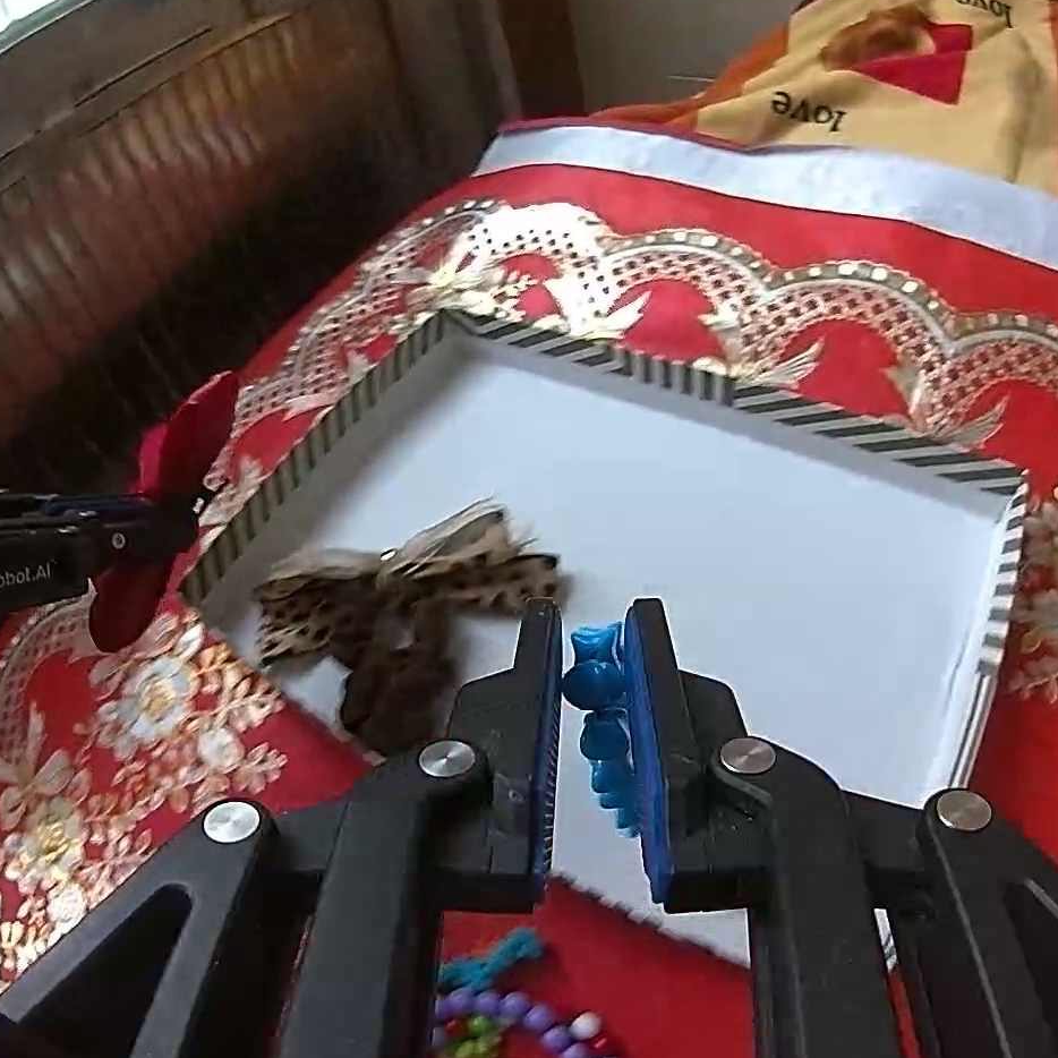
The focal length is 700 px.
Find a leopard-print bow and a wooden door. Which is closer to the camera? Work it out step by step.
Leopard-print bow: pixel (402, 593), depth ≈ 28.8 cm
Wooden door: pixel (141, 185), depth ≈ 44.9 cm
Comparison: 28.8 < 44.9
Closer to the camera: leopard-print bow
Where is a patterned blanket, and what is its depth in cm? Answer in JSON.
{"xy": [1024, 71], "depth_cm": 38.4}
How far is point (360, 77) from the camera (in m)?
0.59
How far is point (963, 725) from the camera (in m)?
0.21
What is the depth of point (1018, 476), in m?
0.26
